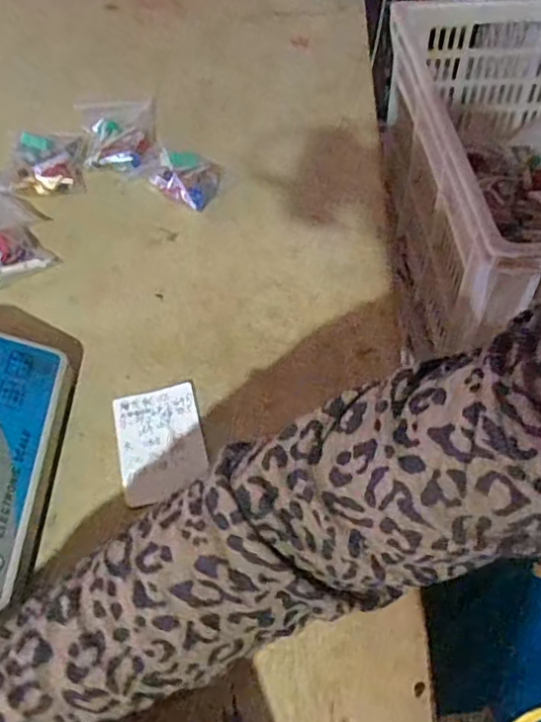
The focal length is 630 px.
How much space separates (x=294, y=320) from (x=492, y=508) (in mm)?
310

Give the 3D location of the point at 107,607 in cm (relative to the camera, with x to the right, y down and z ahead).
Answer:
(-7.2, 10.9, 28.2)

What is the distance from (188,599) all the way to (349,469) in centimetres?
9.1

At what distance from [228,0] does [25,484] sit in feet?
2.426

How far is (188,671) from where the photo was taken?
0.289 metres

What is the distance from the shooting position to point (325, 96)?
75.4 centimetres

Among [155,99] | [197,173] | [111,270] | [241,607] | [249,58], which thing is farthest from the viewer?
[249,58]

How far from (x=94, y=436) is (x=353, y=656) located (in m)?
0.231

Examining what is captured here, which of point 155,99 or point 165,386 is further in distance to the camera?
point 155,99

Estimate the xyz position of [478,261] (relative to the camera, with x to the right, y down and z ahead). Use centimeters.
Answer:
(17.6, -8.4, 53.0)

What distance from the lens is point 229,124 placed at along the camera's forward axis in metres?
0.700

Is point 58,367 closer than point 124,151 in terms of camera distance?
Yes

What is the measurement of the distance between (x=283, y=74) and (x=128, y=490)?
1.852ft

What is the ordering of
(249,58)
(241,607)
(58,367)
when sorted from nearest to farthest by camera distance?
(241,607) → (58,367) → (249,58)

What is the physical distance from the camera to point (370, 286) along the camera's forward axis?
55.6cm

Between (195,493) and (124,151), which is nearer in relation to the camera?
(195,493)

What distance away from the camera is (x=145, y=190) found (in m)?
0.625

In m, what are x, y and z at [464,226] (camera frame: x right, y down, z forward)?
(0.171, -0.118, 0.552)

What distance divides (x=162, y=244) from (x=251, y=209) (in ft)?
0.319

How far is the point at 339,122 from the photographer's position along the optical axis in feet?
2.385

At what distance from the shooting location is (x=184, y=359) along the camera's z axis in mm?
502

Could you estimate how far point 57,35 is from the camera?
2.632ft

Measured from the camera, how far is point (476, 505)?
0.244 meters
